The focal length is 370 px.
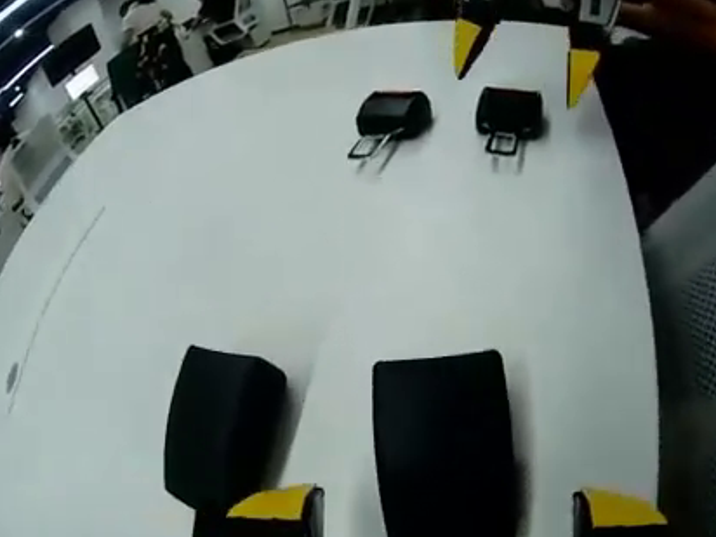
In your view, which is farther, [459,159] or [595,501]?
[459,159]

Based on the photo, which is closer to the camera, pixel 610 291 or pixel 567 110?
pixel 610 291

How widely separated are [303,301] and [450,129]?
174mm

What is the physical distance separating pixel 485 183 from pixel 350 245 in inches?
3.68

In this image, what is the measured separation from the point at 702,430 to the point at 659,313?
7.3 centimetres

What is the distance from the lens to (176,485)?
0.132 m

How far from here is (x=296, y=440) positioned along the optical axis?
0.154 metres

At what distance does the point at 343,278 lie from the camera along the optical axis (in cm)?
20.2

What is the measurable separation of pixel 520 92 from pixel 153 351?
0.314m

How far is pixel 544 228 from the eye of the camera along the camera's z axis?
0.186 metres

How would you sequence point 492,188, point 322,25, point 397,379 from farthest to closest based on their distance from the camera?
point 322,25 → point 492,188 → point 397,379

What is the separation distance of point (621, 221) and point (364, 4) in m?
1.959

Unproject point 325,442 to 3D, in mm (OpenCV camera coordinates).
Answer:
(-17, 75, 150)

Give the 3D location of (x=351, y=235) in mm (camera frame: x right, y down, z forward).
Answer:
(-4, -20, 220)

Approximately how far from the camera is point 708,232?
12.2 centimetres

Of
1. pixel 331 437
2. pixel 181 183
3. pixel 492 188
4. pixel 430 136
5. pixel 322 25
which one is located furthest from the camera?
pixel 322 25

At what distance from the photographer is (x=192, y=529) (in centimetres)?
13.9

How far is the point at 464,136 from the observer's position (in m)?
0.256

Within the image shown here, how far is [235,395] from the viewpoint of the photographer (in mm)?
141

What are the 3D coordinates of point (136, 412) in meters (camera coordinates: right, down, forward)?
(-0.147, 0.083, 0.192)

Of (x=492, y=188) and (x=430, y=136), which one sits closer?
(x=492, y=188)

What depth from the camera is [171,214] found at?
1.009 ft

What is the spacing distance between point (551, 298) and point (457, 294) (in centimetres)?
4.7
